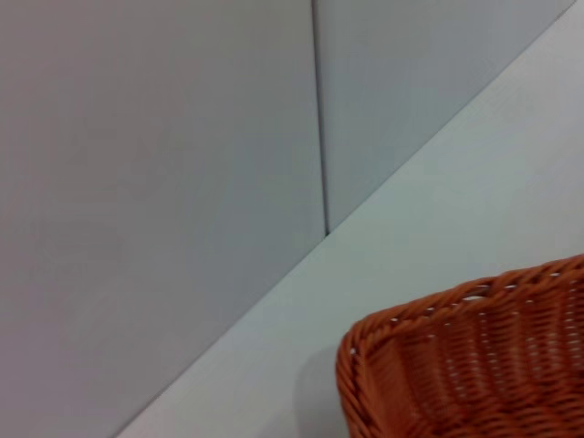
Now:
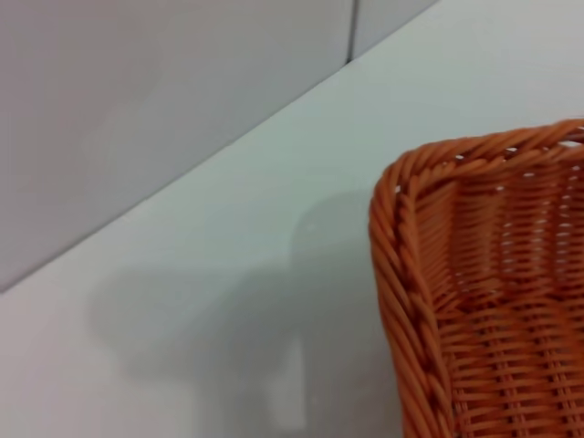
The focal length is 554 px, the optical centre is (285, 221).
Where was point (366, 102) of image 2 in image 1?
[346, 262]
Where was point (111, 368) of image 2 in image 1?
out of view
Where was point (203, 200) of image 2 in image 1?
[230, 360]
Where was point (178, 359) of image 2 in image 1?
out of view
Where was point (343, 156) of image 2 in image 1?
[335, 308]
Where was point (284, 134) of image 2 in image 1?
[286, 297]
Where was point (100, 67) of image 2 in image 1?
[154, 277]
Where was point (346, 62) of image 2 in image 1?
[325, 235]
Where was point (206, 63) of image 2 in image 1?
[223, 258]
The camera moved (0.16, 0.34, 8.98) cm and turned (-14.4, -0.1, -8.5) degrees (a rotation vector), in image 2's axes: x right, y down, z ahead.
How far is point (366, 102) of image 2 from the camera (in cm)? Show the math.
Match in image 1: (346, 262)
Lens distortion: small
With the camera's turn undone = (346, 262) rotated by (14.4, 0.1, 8.5) degrees = (351, 131)
Parallax in y = 131 - 102 = 29 px
Pixels from centre = 131 - 221 = -90 px
Depth = (focal length × move down - pixels from centre × move ahead) / parallax = (554 × 0.34 - (-90) × 8.98) / 29 = (188.36 - (-808.2)) / 29 = 996.56 / 29 = 34.4 cm
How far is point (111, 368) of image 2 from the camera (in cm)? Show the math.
Match in image 1: out of view, so can't triangulate
Depth ≈ 27.1 cm
